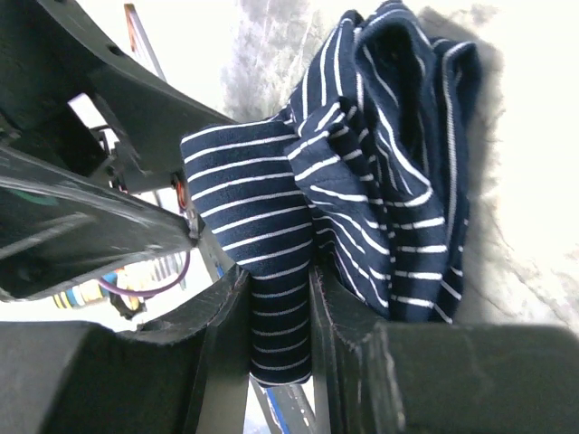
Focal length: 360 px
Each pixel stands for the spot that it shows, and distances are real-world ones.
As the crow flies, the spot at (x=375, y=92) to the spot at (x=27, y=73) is 0.166 m.
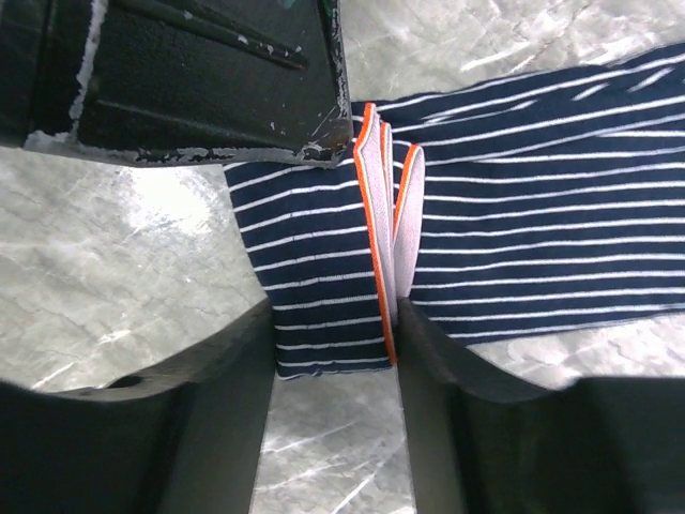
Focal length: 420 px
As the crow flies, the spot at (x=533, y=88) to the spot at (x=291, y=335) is 0.113 m.
